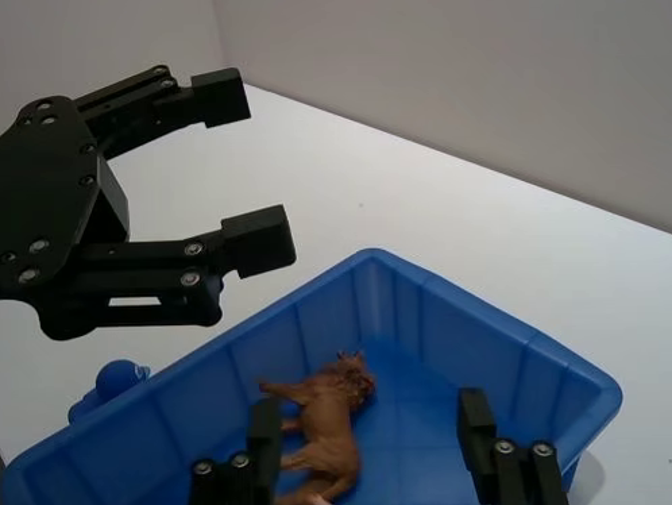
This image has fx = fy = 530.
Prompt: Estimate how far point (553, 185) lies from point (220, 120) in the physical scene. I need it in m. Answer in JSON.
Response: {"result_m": 0.417}

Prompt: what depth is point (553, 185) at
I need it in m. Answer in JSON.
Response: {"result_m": 0.532}

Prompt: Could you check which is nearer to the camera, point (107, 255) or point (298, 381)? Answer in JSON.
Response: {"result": "point (107, 255)"}

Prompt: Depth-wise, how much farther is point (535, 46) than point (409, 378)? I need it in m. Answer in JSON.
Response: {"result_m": 0.135}

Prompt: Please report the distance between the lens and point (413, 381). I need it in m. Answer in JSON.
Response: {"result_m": 0.345}

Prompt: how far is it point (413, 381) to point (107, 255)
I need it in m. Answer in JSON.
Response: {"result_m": 0.241}

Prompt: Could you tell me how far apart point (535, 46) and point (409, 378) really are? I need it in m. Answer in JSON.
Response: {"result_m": 0.330}

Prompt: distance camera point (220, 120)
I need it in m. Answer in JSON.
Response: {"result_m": 0.210}

